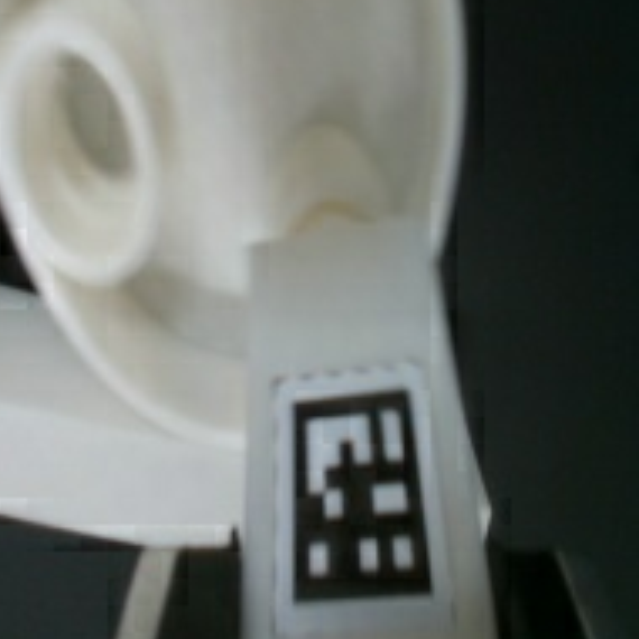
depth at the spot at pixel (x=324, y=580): 73 millimeters
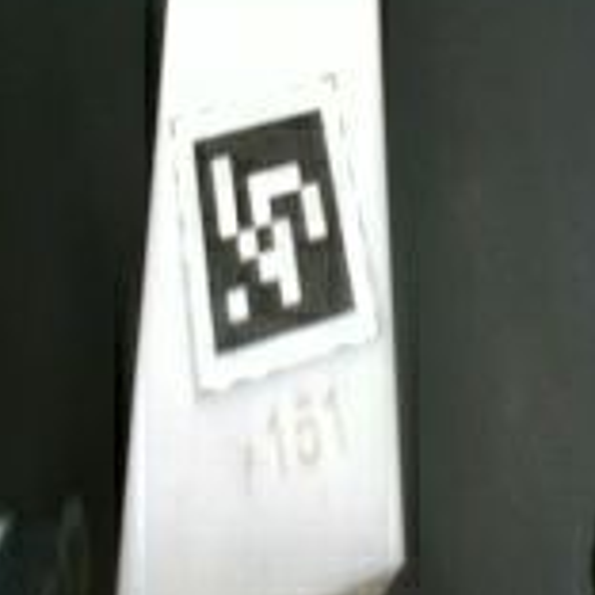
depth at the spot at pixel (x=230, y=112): 90 millimeters
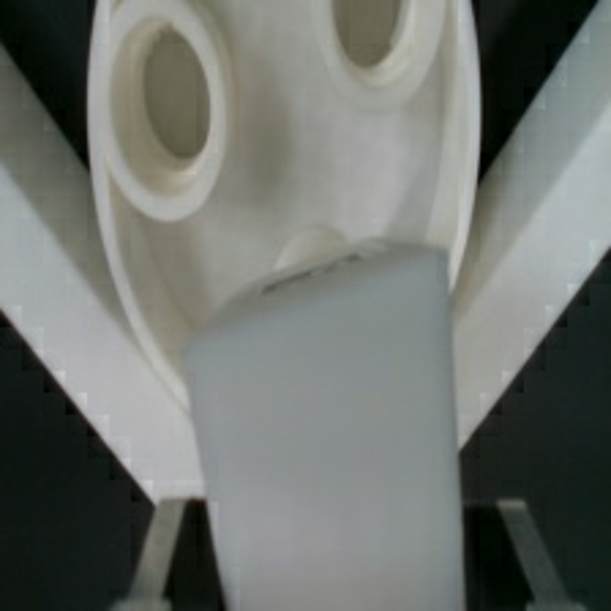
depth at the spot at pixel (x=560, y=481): 175 millimeters
